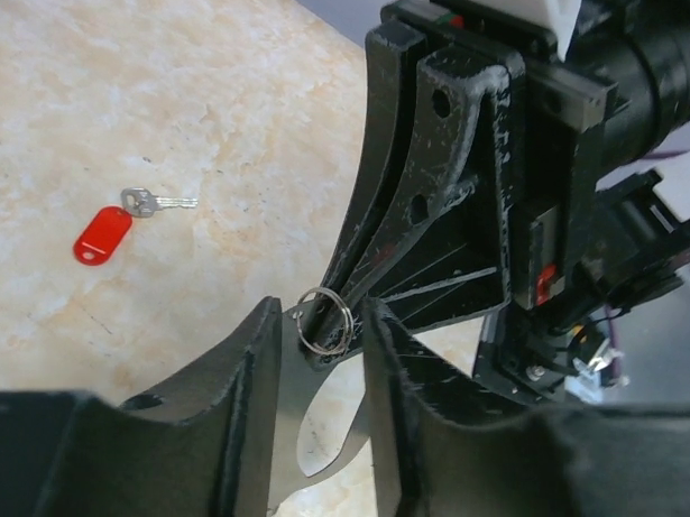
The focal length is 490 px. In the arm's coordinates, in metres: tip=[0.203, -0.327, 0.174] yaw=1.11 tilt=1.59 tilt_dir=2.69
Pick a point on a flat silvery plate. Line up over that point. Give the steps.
Flat silvery plate: pixel (321, 426)
Spot straight below the gripper: (200, 462)
Offset right in the image ≈ 0.072 m
Offset up in the image ≈ 0.032 m
Image right, in the arm's axes = (cos(yaw), sin(yaw)) = (cos(1.11), sin(1.11)) = (0.445, 0.896)
Image up, in the arm's axes = (-sin(yaw), cos(yaw)) = (-0.896, 0.445)
Move = offset right · image right + offset up · image up = 0.072 · (0.445, 0.896) + 0.032 · (-0.896, 0.445) = (0.003, 0.079) m
Goal = tip + move = (0.203, -0.327) + (0.003, 0.079) = (0.206, -0.248) m
Distance to move = √(0.003² + 0.079²) = 0.079 m
Lined up to begin with (within 0.02 m)? 0.079 ≥ 0.02, so no
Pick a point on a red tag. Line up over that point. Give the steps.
Red tag: pixel (103, 234)
Spot straight below the gripper: (200, 462)
Offset right in the image ≈ -0.086 m
Offset up in the image ≈ 0.126 m
Image right, in the arm's axes = (cos(yaw), sin(yaw)) = (cos(1.11), sin(1.11)) = (0.445, 0.896)
Image up, in the arm's axes = (-sin(yaw), cos(yaw)) = (-0.896, 0.445)
Move = offset right · image right + offset up · image up = -0.086 · (0.445, 0.896) + 0.126 · (-0.896, 0.445) = (-0.151, -0.021) m
Goal = tip + move = (0.203, -0.327) + (-0.151, -0.021) = (0.052, -0.348) m
Distance to move = √((-0.151)² + (-0.021)²) = 0.152 m
Lined up to begin with (within 0.02 m)? 0.152 ≥ 0.02, so no
